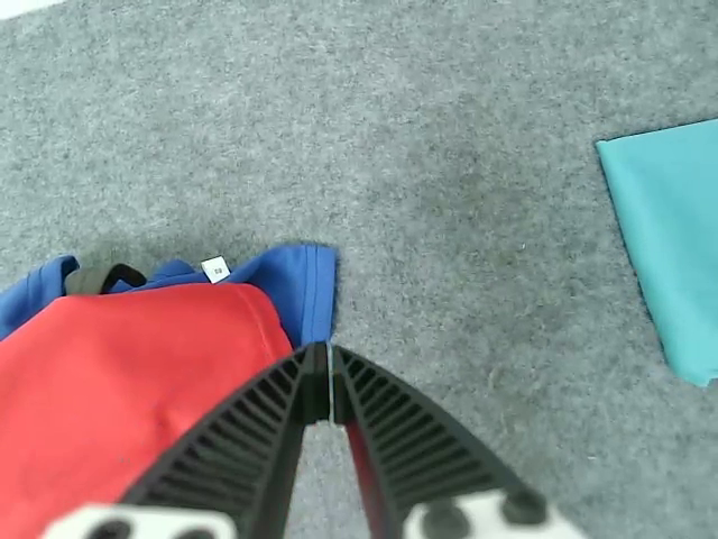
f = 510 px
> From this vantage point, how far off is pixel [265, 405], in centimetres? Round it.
Approximately 11 cm.
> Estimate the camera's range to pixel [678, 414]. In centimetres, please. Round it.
Looks like 29 cm.
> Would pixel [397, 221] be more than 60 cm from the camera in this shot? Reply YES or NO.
NO
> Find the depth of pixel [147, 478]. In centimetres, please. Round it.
The depth is 8 cm.
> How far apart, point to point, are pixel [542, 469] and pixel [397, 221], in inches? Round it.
Straight line: 7 in.
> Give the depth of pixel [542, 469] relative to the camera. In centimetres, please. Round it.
Around 29 cm.
